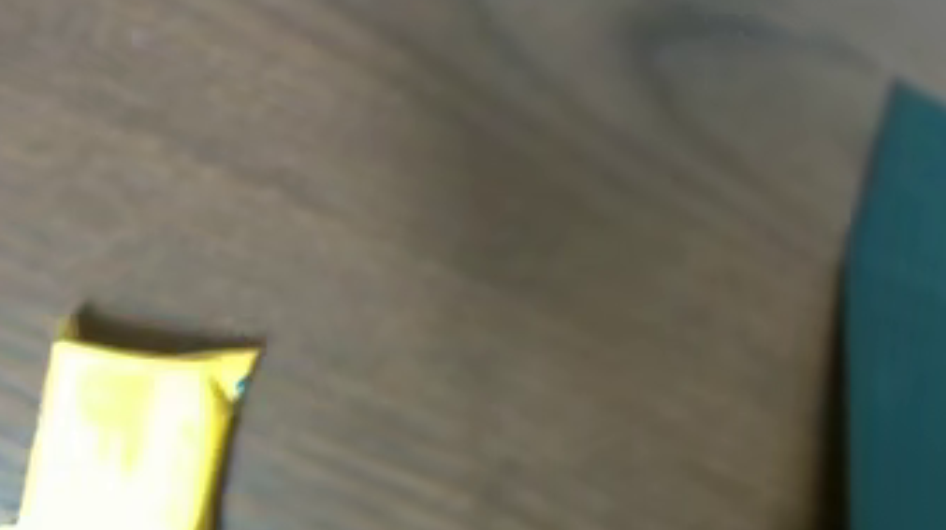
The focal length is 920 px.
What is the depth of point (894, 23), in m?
0.376
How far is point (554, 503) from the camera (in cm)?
32.8
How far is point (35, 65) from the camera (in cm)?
29.7
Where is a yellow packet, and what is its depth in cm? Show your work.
Position in the image: (138, 408)
Endpoints: (36, 435), (219, 480)
Span in pixels = sqrt((219 - 36)^2 + (480 - 435)^2) = 188 px
Actual span ≈ 5.5 cm
Depth = focal length * actual span / span in pixels = 920 * 5.5 / 188 = 26.9 cm
